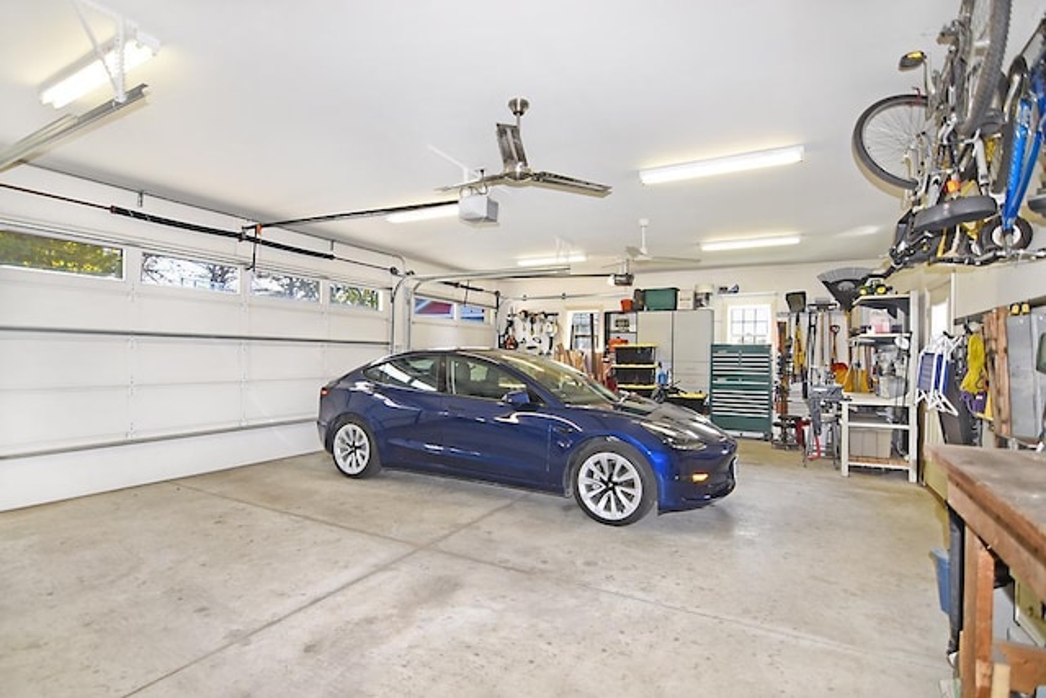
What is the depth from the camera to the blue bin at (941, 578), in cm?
189.5
